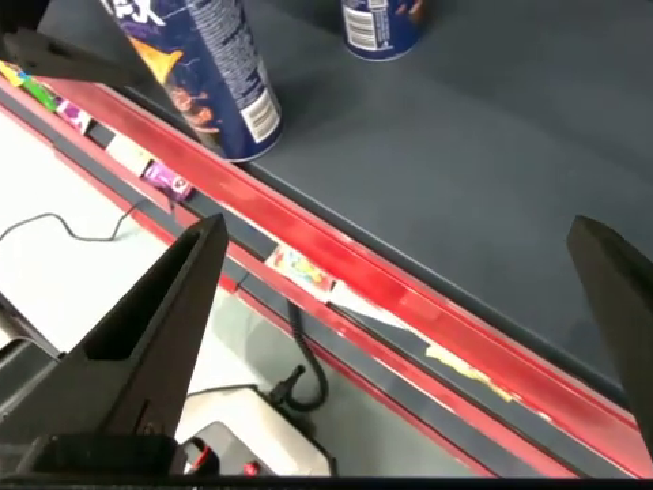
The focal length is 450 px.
Find the distance between pixel x=253, y=33 and the camera. I need it in centimetres. -> Roughly 38 cm.
Find the distance between pixel x=641, y=204 and the camera. I need it in centimetres. -> Roughly 26 cm.
Find the distance between pixel x=138, y=61 and the camera. I need it in centimetres. -> Roughly 39 cm.
